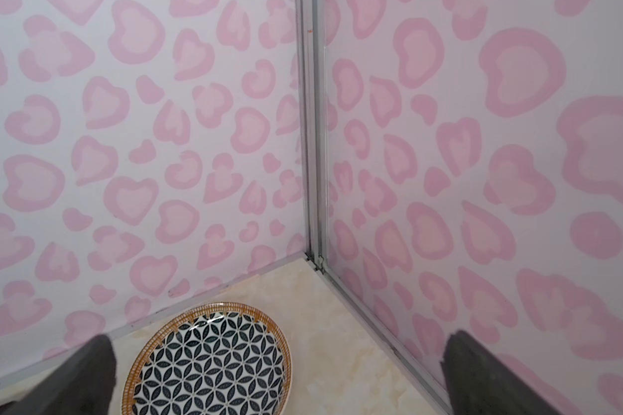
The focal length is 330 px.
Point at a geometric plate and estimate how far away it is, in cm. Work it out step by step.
Location: (208, 375)
Edge pixels: (127, 380), (292, 380)
Apparent span = 292 - 127 = 165 px
True span ≈ 20.1 cm
Depth = focal length · true span / apparent span = 330 · 20.1 / 165 = 40.2 cm
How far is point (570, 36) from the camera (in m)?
0.252
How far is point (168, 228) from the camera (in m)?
0.528
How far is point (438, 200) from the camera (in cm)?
39.4
